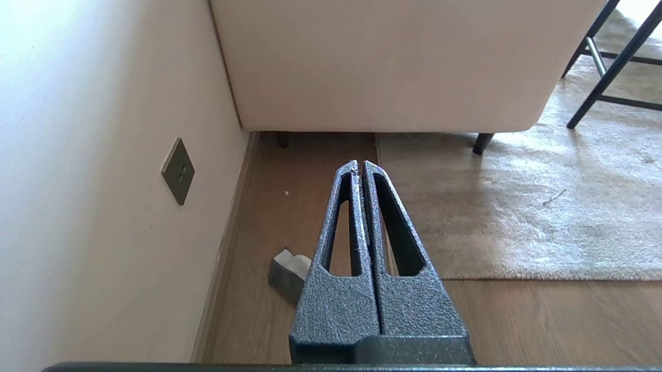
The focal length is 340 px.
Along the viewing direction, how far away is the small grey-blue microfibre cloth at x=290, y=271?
about 80.9cm

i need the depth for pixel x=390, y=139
about 114.4cm

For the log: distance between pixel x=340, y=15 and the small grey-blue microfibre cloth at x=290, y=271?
about 58.8cm

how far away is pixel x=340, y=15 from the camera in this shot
about 71.7cm

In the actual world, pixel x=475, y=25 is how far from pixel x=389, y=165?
about 45.4cm

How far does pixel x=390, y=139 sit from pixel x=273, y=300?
about 65.4cm

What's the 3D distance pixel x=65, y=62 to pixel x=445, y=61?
about 73.3cm

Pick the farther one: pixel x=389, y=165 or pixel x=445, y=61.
pixel x=389, y=165

